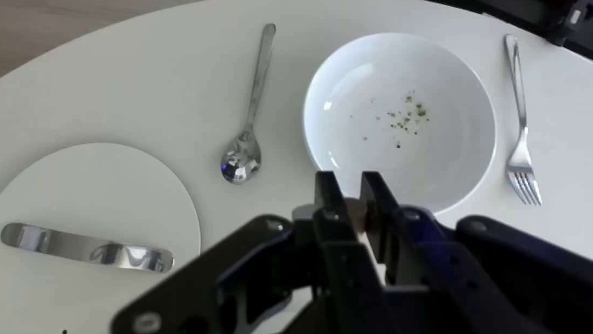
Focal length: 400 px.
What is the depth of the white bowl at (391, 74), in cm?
36.9
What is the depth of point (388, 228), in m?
0.13
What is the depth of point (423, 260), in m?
0.10
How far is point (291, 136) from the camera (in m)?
0.41
